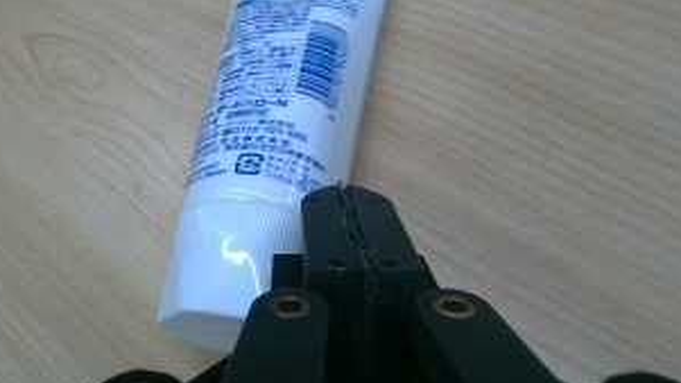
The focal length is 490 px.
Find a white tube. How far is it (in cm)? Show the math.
Pixel: (281, 116)
Edge pixels: (204, 116), (352, 151)
Size in the image = √((352 - 204)² + (151 - 116)²) = 152 px
Physical size ≈ 4.1 cm
Depth = focal length · physical size / size in the image = 490 · 4.1 / 152 = 13.2 cm
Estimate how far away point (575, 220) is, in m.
0.14
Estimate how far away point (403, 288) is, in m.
0.08
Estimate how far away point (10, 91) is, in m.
0.18
